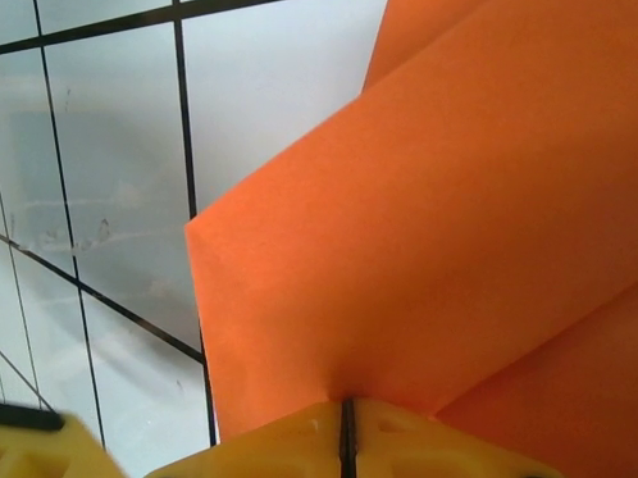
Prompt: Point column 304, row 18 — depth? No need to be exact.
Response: about 101 millimeters

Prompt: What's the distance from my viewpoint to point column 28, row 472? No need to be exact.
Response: about 103 millimeters

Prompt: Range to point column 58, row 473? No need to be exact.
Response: about 105 millimeters

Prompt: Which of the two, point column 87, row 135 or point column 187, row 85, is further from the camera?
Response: point column 87, row 135

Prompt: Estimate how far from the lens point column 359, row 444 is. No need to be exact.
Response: about 72 millimeters

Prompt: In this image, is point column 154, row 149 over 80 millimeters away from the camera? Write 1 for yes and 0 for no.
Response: 1

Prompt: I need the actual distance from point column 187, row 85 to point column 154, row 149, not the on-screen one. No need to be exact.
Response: about 28 millimeters

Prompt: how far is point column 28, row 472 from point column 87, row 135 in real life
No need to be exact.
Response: about 122 millimeters

